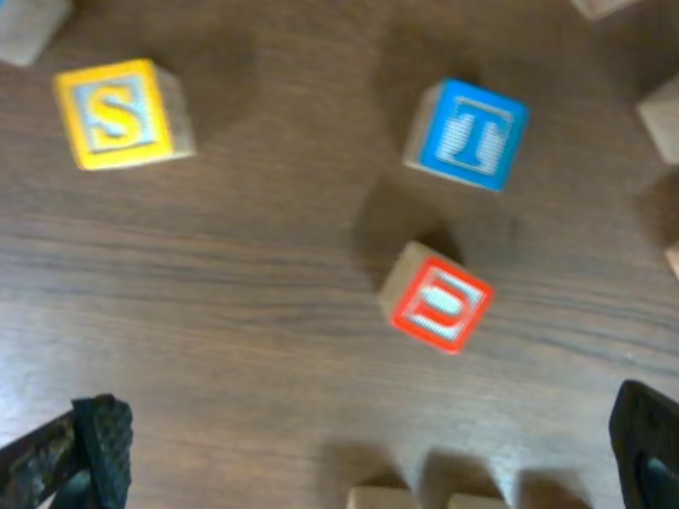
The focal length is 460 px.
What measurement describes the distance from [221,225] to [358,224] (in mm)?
56

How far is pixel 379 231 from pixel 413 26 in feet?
0.267

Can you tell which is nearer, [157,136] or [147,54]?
[157,136]

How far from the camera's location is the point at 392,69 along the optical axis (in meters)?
0.180

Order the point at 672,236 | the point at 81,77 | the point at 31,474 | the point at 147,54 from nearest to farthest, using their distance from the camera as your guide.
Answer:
the point at 31,474, the point at 81,77, the point at 147,54, the point at 672,236

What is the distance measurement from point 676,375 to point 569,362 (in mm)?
56

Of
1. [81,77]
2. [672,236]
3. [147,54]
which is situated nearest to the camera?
[81,77]

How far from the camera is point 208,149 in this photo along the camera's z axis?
0.184 metres

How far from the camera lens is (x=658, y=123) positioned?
0.593 ft

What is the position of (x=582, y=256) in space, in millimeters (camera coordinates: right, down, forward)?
(107, 1, 198)

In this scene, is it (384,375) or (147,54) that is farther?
(384,375)

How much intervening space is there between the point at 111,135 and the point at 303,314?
0.326 feet

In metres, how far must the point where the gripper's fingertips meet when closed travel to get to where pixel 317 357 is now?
0.109

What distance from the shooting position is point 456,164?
15.8 centimetres

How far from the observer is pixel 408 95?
0.598ft

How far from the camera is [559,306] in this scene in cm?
20.3

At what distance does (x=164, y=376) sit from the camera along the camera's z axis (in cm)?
20.2

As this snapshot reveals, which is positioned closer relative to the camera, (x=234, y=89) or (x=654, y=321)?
(x=234, y=89)

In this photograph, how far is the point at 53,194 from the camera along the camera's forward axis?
18.5 cm

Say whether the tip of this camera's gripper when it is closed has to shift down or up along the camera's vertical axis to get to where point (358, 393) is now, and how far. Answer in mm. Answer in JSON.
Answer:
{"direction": "down", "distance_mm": 29}

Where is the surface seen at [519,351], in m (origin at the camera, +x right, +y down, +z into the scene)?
(0.082, 0.044, 0.206)

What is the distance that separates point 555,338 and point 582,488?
0.274 feet

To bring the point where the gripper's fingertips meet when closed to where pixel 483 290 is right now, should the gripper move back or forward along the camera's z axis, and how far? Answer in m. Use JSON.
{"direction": "forward", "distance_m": 0.073}

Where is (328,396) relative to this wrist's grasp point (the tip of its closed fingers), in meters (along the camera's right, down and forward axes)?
(-0.007, 0.030, 0.112)

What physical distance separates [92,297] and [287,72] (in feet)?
0.400

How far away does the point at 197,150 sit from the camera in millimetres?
184

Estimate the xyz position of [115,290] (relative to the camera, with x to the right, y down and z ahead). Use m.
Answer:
(-0.093, 0.015, 0.194)
